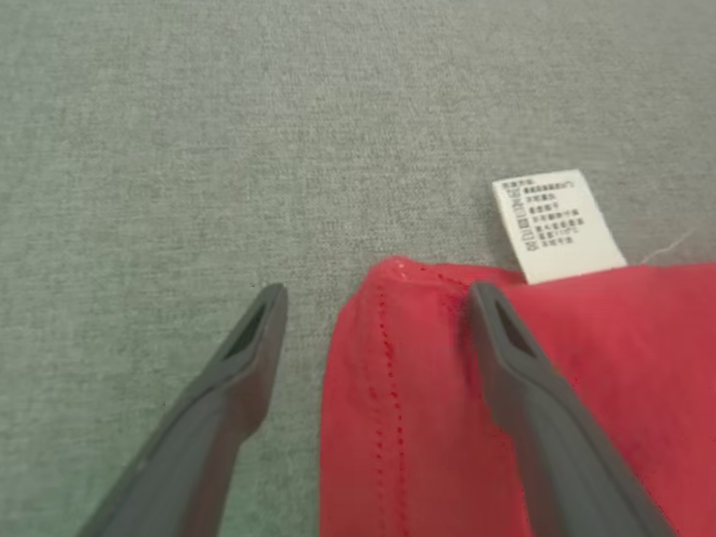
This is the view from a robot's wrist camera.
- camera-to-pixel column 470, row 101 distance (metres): 0.16
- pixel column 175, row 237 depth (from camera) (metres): 0.12
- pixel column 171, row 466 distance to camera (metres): 0.07
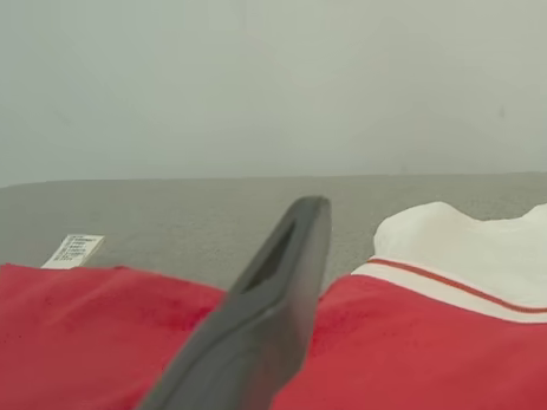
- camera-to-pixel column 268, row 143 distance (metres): 0.73
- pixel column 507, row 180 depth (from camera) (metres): 0.42
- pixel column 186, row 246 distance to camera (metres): 0.43
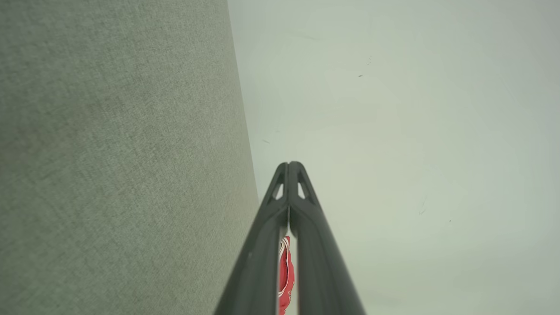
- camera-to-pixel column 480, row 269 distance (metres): 0.62
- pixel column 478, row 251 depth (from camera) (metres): 0.60
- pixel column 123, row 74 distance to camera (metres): 0.16
